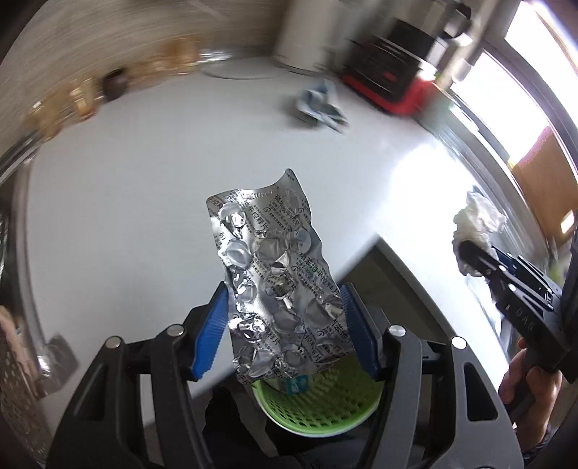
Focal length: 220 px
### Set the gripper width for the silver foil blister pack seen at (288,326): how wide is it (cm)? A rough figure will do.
5 cm.

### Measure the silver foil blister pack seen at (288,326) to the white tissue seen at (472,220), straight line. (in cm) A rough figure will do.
19 cm.

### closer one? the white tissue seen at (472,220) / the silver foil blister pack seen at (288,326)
The silver foil blister pack.

